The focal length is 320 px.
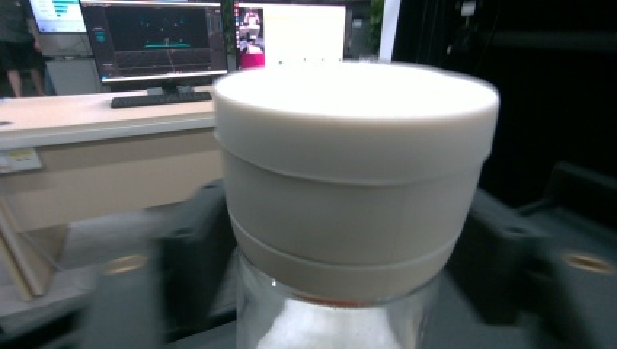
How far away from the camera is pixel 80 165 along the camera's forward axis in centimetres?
126.5

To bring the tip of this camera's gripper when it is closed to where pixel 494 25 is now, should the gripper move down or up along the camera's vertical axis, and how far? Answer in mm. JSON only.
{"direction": "up", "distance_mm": 466}

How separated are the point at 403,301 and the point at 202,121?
1382 mm

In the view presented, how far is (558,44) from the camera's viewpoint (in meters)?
0.857

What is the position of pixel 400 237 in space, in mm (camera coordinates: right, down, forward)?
(18, 13, 62)

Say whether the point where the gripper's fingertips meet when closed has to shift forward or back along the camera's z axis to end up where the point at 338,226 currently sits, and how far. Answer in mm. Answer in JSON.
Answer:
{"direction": "back", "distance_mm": 53}

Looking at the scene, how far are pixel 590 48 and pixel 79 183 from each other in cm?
177.6

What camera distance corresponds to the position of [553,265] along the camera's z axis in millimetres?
68

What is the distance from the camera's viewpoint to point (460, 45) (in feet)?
3.111

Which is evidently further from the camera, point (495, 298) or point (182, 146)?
point (182, 146)

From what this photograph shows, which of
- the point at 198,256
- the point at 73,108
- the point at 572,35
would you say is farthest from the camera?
the point at 73,108

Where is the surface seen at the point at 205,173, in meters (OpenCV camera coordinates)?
(-0.461, -0.001, 1.436)

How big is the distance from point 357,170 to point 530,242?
0.170ft

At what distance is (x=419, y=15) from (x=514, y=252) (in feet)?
3.172

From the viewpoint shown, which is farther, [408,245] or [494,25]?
[494,25]

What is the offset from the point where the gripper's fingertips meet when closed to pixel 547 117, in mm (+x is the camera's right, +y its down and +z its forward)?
(668, -167, 769)

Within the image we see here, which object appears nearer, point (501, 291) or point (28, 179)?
point (501, 291)

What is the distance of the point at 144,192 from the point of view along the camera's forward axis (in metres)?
1.373

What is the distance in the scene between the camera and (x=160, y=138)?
1318 mm

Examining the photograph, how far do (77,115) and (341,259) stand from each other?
5.527 feet

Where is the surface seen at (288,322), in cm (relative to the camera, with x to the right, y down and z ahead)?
(-0.4, 3.4, 7.2)

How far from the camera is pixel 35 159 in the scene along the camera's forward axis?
122.5cm

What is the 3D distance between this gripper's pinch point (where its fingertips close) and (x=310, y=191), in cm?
5.7

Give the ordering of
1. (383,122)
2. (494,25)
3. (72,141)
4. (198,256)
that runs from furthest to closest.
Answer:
1. (72,141)
2. (494,25)
3. (198,256)
4. (383,122)

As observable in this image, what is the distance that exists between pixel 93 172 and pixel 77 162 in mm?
68

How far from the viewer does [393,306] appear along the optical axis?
69 mm

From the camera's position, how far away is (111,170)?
1.302m
